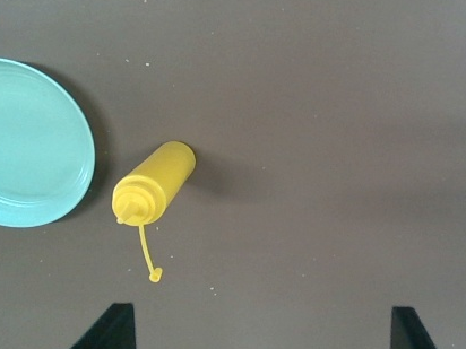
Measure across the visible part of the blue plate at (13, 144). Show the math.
Actual size ≈ 19.6 cm
Edges: (13, 61), (13, 226)
Size in pixels = 226 - 61 = 165 px
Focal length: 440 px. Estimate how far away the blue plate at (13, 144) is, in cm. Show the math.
Distance from the camera = focal length × actual size / size in pixels = 440 × 19.6 / 165 = 52.3 cm
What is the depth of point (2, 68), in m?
0.476
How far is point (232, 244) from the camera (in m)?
0.553
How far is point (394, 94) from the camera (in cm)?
50.1
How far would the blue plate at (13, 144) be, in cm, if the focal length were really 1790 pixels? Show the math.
Distance from the camera = focal length × actual size / size in pixels = 1790 × 19.6 / 165 = 212.6 cm
